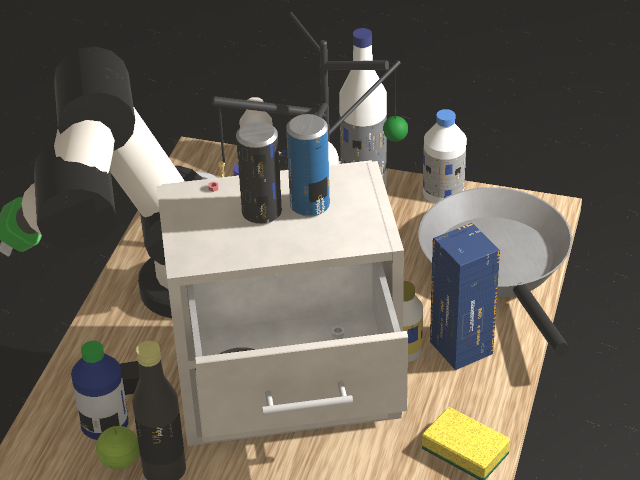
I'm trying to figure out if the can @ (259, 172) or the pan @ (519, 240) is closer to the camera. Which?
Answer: the can
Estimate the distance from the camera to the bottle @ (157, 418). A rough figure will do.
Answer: approximately 7 feet
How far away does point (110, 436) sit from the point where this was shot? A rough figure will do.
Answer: approximately 7 feet
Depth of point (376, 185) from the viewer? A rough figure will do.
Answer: approximately 7 feet
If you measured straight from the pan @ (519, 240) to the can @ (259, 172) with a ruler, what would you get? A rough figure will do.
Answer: approximately 2 feet
